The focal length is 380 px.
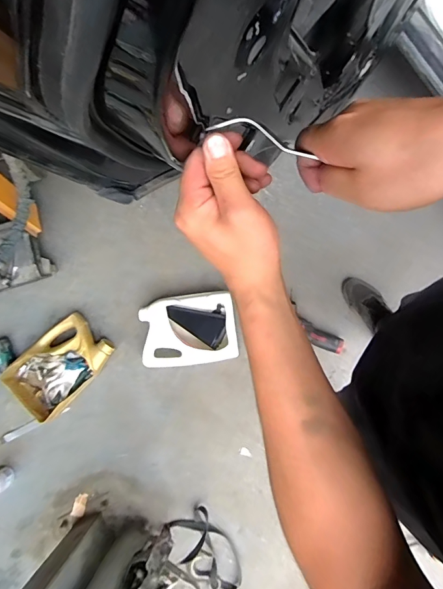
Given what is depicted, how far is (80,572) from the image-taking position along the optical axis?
1.07m

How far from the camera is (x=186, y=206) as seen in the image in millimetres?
271

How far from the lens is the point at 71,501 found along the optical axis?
4.248ft

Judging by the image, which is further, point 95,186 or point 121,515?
point 121,515

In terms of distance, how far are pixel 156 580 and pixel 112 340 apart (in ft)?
2.10

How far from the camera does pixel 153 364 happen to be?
1.25 metres

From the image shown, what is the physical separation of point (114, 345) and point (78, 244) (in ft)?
1.21

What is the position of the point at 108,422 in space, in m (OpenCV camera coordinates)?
(-0.364, 0.403, 1.327)

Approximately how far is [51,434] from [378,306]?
1125 mm

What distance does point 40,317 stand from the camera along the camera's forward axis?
1334 millimetres

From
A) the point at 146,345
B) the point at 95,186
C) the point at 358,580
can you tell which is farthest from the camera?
the point at 146,345

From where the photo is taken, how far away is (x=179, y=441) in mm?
1296

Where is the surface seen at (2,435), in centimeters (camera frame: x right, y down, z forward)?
(-69.2, 43.4, 131.7)

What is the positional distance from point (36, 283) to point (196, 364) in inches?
23.84

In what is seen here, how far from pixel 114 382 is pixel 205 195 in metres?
1.16

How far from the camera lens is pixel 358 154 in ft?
0.67

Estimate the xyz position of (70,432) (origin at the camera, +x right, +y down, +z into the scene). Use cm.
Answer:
(-48.3, 43.1, 132.8)

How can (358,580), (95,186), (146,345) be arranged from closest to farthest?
1. (358,580)
2. (95,186)
3. (146,345)

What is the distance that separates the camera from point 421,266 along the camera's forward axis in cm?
123.1

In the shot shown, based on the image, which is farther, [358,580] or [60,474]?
[60,474]

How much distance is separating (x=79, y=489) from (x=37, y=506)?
0.406 ft

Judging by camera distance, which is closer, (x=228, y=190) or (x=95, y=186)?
(x=228, y=190)

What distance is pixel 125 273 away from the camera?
4.358ft
